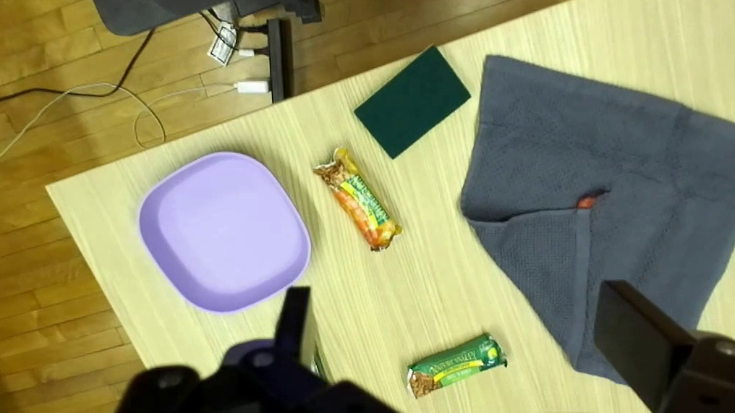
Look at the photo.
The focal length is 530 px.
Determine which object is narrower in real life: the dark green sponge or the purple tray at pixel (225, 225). the dark green sponge
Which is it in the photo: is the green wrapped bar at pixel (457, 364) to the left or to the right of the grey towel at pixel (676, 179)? left
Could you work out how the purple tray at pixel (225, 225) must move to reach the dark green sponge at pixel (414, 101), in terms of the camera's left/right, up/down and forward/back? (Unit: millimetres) right by 222 mm, up by 131 mm, back by 74 mm
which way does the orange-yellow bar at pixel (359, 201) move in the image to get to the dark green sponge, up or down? up
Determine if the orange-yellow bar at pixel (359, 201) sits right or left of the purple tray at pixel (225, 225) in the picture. right
